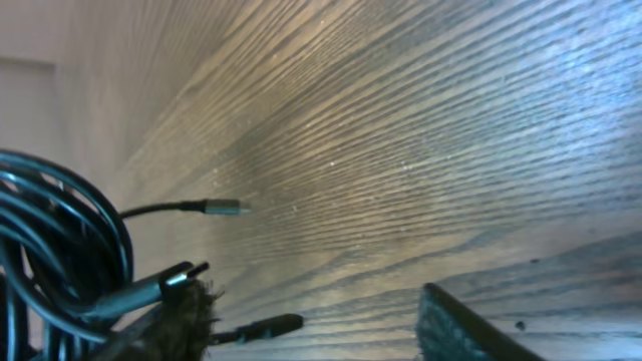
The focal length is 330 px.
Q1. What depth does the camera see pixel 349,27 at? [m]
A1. 0.155 metres

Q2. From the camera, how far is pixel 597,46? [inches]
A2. 3.7 inches

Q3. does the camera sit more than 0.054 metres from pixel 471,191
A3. yes

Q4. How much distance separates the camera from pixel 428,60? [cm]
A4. 12.9 centimetres

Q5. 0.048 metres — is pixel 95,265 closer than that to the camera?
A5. no

